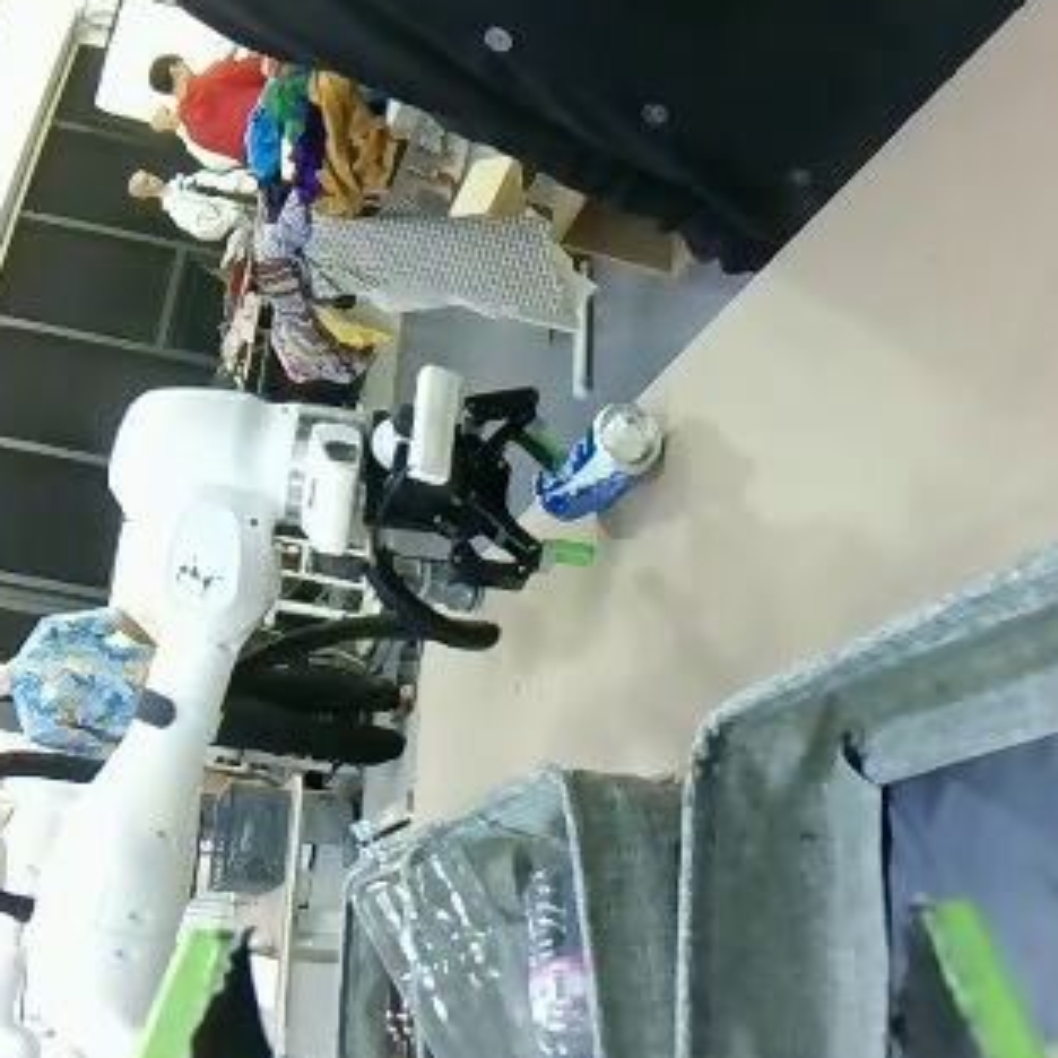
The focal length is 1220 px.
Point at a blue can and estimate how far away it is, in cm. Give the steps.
Position in the image: (618, 445)
Edge pixels: (552, 513), (650, 415)
Size in the image = √((650 - 552)² + (513 - 415)²) = 139 px
Real size ≈ 10.3 cm
Depth = focal length · real size / size in the image = 1220 · 10.3 / 139 = 90.4 cm
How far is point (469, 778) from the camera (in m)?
1.137
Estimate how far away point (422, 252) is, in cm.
260.4
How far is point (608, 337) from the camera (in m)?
3.398
